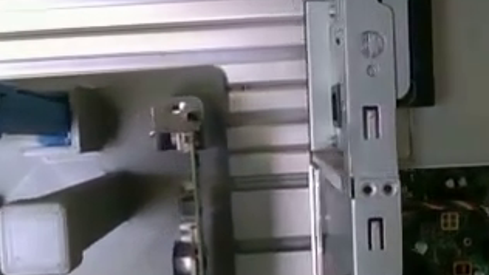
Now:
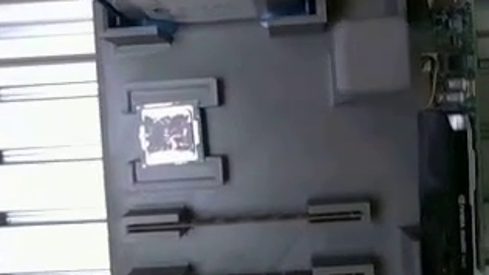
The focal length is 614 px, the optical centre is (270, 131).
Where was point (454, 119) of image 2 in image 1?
[184, 262]
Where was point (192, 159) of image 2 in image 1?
out of view
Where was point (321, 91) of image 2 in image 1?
hidden
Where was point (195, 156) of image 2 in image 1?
out of view
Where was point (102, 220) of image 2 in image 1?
out of view
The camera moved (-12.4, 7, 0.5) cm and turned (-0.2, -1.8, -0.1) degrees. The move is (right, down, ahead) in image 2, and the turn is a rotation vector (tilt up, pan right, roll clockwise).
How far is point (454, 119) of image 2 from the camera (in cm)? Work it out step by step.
In image 1: (184, 262)
Lens distortion: small
Corrected for the turn = (184, 262) rotated by (0.2, 1.8, 0.1) degrees = (203, 259)
Parallax in x = 203 − 454 = -251 px
Pixels from centre = 203 − 270 = -67 px
Depth = (focal length × move right − pixels from centre × move ahead) / parallax = (614 × (-12.4) − (-67) × 0.5) / (-251) = (-7613.6 − (-33.5)) / (-251) = -7580.1 / (-251) = 30.2 cm
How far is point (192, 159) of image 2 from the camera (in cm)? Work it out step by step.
In image 1: out of view, so can't triangulate
Depth by eye ≈ 36.1 cm
